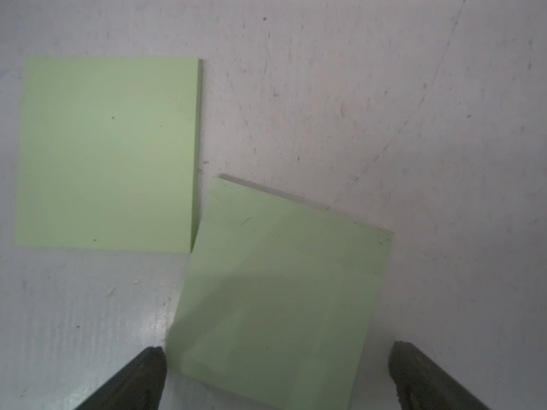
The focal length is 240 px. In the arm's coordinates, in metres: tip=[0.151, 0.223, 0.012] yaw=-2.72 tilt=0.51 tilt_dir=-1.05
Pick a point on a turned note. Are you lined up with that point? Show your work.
Turned note: pixel (277, 301)
Going straight down, the gripper lands at: (267, 349)
Gap right in the picture ≈ 0.004 m
Gap up in the picture ≈ 0.019 m
Picture right, in the arm's axes = (cos(yaw), sin(yaw)) = (cos(-2.72), sin(-2.72)) = (-0.912, -0.409)
Picture up, in the arm's axes = (-sin(yaw), cos(yaw)) = (0.409, -0.912)
Move = gap right × picture right + gap up × picture up = 0.004 × (-0.912, -0.409) + 0.019 × (0.409, -0.912) = (0.004, -0.019) m
New position = tip + move = (0.151, 0.223) + (0.004, -0.019) = (0.155, 0.204) m
Length of the move = √(0.004² + (-0.019)²) = 0.019 m
Lined up (within 0.02 m)? 0.019 < 0.02, so yes
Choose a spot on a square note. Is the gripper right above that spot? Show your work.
Square note: pixel (107, 154)
Going straight down, the gripper lands at: (267, 349)
Gap right in the picture ≈ -0.069 m
Gap up in the picture ≈ 0.075 m
Picture right, in the arm's axes = (cos(yaw), sin(yaw)) = (cos(-2.72), sin(-2.72)) = (-0.912, -0.409)
Picture up, in the arm's axes = (-sin(yaw), cos(yaw)) = (0.409, -0.912)
Move = gap right × picture right + gap up × picture up = -0.069 × (-0.912, -0.409) + 0.075 × (0.409, -0.912) = (0.094, -0.040) m
New position = tip + move = (0.151, 0.223) + (0.094, -0.040) = (0.245, 0.183) m
Length of the move = √(0.094² + (-0.040)²) = 0.102 m
Lined up (within 0.02 m)? 0.102 ≥ 0.02, so no
